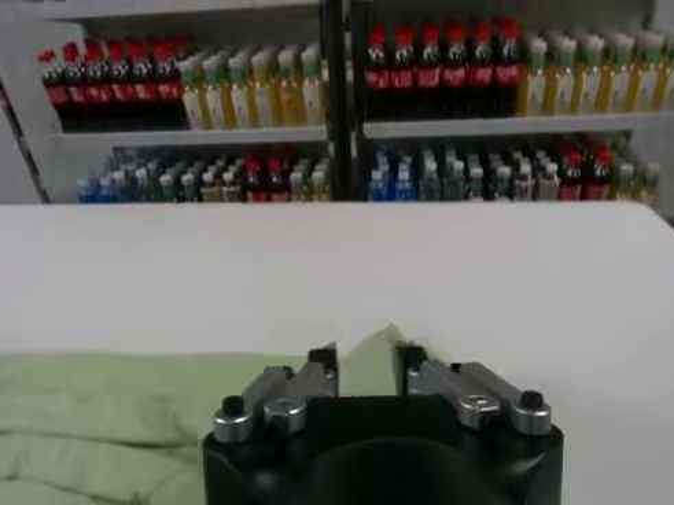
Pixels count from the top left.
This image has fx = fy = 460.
How far back from the lens is the spot at (221, 250)? (in feet)
=> 1.9 ft
How far back from the lens is the spot at (315, 205)? (in feet)
=> 2.2 ft
How far back from the lens is the spot at (15, 159)? (in feet)
=> 7.5 ft
How far back from the lens is the spot at (324, 135)? (in feet)
=> 4.4 ft
